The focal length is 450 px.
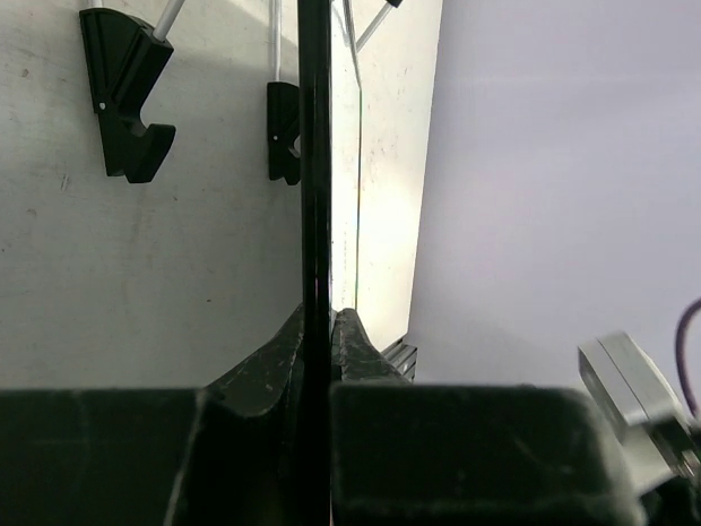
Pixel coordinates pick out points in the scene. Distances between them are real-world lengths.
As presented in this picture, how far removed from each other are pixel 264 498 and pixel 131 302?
0.655 feet

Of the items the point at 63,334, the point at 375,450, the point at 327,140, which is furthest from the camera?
the point at 63,334

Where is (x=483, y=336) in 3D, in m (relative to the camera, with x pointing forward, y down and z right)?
(0.816, 0.135, 0.244)

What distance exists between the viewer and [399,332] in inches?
30.07

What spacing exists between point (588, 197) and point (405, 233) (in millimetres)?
310

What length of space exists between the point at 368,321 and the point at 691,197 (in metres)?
0.534

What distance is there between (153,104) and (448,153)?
2.158 ft

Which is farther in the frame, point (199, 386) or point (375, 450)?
point (199, 386)

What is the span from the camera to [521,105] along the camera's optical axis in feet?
2.495

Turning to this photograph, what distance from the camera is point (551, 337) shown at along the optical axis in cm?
77.1

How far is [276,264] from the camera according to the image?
366 mm

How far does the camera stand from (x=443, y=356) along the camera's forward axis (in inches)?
33.38

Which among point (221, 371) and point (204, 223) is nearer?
point (204, 223)

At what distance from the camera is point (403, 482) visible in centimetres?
3.0

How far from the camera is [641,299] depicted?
2.342 ft

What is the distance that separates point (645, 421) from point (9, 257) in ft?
0.911

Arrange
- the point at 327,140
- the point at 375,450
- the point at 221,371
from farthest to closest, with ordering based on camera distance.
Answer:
the point at 221,371
the point at 327,140
the point at 375,450

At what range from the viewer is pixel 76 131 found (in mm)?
194

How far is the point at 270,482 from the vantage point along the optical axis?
6.1cm

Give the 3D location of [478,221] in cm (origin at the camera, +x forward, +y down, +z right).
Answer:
(80.3, -7.5, 23.1)

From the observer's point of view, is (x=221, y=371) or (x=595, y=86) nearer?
(x=221, y=371)

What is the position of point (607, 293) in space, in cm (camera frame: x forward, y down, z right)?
(73.3, 5.0, 42.4)

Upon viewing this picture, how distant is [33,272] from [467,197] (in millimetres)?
722
